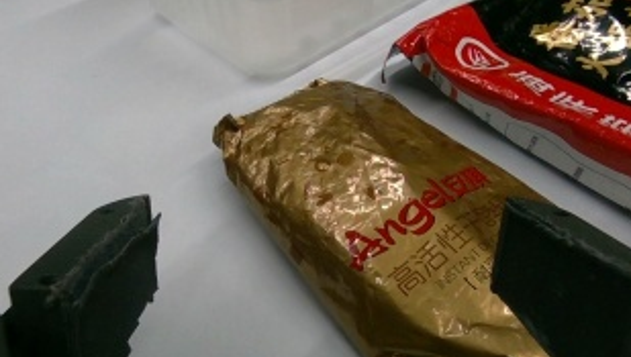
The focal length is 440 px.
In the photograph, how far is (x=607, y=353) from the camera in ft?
0.23

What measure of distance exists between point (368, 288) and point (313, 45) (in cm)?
15.6

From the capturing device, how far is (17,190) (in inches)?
7.68

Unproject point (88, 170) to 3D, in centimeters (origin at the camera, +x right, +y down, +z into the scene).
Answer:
(-10.8, -0.4, 20.4)

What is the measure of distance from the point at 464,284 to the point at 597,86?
5.17 inches

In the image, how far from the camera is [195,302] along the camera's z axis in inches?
6.30

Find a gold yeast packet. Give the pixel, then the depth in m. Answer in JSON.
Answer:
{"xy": [364, 213], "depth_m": 0.152}

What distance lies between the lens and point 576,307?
0.249ft

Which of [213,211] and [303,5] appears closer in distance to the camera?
[213,211]

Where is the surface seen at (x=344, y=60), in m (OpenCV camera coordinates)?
(0.016, -0.069, 0.263)

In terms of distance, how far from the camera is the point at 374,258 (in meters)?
0.14

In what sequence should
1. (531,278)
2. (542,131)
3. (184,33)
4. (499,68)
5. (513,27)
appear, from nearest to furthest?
(531,278)
(542,131)
(499,68)
(513,27)
(184,33)

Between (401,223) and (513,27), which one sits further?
(513,27)

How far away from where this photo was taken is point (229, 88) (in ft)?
0.80

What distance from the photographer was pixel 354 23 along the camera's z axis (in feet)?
0.87

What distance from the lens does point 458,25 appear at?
222mm

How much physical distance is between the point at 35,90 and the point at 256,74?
0.13m

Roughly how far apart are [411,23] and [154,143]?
0.18m
